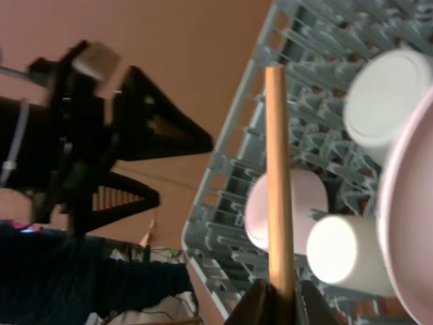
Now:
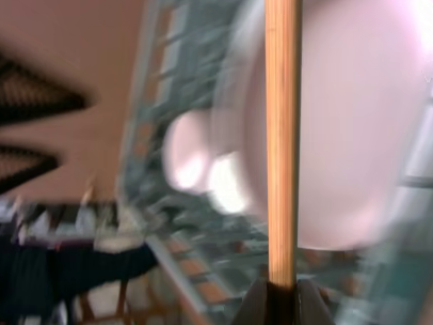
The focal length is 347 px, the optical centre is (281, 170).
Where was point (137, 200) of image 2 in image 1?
[196, 252]
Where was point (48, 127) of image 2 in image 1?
[129, 166]
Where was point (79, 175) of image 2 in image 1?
[144, 217]
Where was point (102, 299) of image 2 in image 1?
out of view
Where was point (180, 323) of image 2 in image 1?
out of view
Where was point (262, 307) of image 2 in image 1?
on the gripper
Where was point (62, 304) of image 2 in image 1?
out of view
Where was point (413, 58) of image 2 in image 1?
out of view
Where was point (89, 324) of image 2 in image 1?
out of view
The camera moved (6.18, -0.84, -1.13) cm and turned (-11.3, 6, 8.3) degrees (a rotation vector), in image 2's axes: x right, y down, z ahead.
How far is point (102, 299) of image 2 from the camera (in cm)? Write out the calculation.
Same point in image 1: out of view, so can't triangulate
Depth by eye ≈ 219.1 cm
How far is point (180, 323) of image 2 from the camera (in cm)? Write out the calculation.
Same point in image 1: out of view, so can't triangulate
Depth by eye ≈ 229.5 cm
